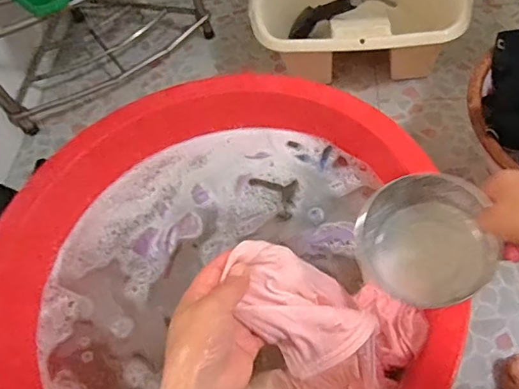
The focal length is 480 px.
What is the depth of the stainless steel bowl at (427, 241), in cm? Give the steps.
Opposite edges: (354, 245), (501, 245)
Physical size: about 14.9 cm
Apparent size = 501 - 354 = 147 px
Depth = focal length * physical size / apparent size = 480 * 14.9 / 147 = 48.7 cm
